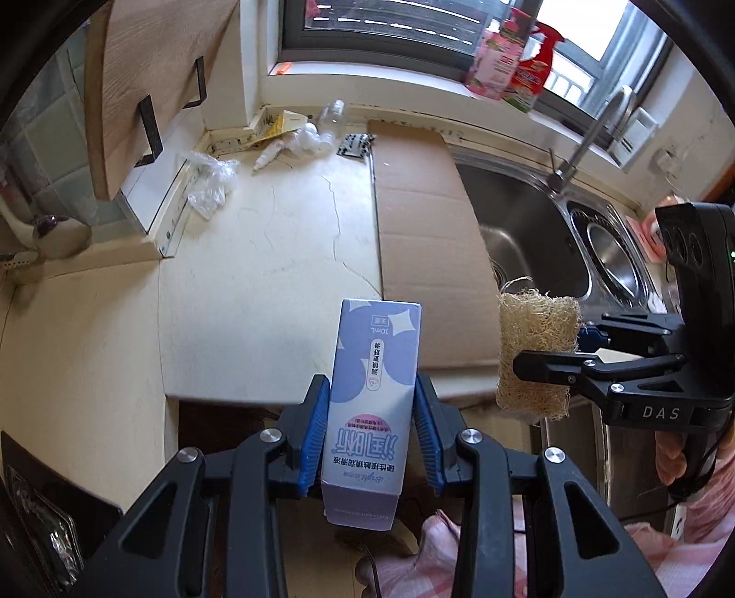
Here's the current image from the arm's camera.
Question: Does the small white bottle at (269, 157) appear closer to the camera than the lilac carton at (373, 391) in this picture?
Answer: no

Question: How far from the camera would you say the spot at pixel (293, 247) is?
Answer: 354 mm

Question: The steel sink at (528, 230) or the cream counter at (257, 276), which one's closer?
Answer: the cream counter

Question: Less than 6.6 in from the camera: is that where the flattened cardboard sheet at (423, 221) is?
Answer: no

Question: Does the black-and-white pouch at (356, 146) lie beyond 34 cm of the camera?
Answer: yes

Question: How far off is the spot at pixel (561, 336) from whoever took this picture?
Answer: 142 mm

